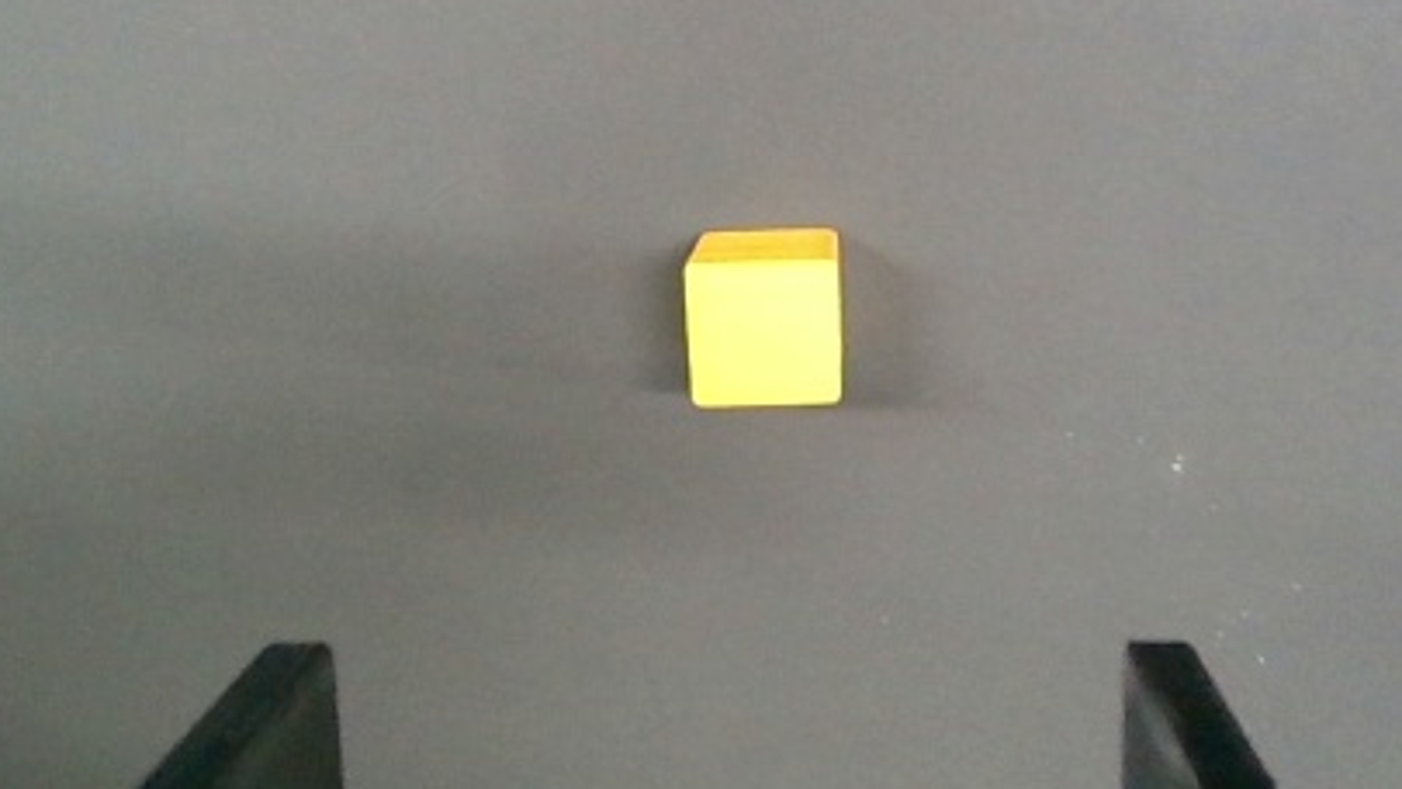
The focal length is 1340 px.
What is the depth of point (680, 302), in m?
0.496
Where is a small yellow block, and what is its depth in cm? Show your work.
Pixel: (763, 288)
Opposite edges: (686, 320), (838, 315)
Size in the image = sqrt((838 - 686)**2 + (320 - 315)**2) = 152 px
Actual size ~ 5.0 cm
Depth = focal length * actual size / size in the image = 1340 * 5.0 / 152 = 44.1 cm
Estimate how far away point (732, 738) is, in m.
0.531
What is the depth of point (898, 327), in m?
0.495
